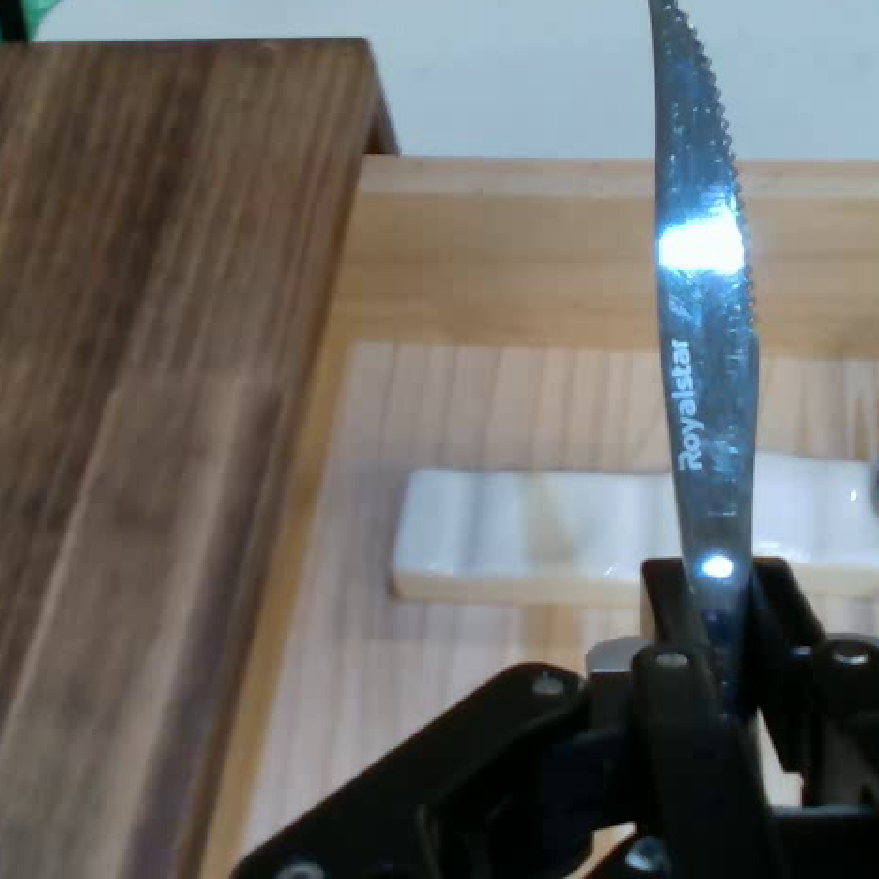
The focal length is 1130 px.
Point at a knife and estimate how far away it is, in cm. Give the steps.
Pixel: (707, 307)
Opposite edges: (662, 344), (755, 336)
Apparent size = √((755 - 662)² + (344 - 336)²) = 93 px
True size ≈ 1.4 cm
Depth = focal length · true size / apparent size = 1130 · 1.4 / 93 = 17.0 cm
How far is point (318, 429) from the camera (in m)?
0.428
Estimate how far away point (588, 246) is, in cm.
37.6
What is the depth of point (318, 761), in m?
0.369
